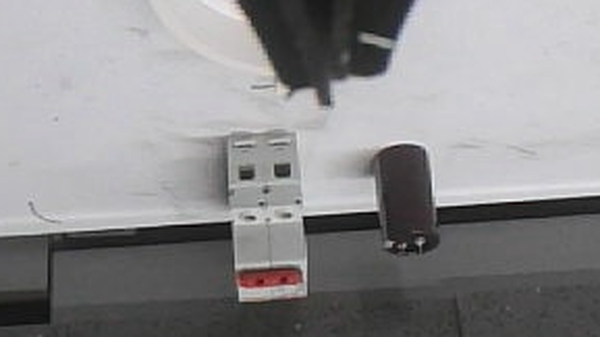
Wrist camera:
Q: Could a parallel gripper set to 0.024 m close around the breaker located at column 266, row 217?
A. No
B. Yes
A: A
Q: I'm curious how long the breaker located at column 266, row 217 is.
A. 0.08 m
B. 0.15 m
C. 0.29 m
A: A
